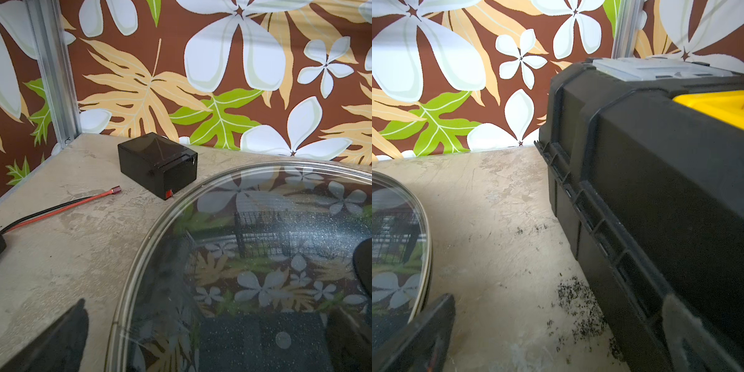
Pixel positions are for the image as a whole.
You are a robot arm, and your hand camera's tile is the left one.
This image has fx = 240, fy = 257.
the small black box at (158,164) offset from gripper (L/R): 67 millimeters to the left
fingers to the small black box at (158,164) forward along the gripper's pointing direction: 237 millimeters
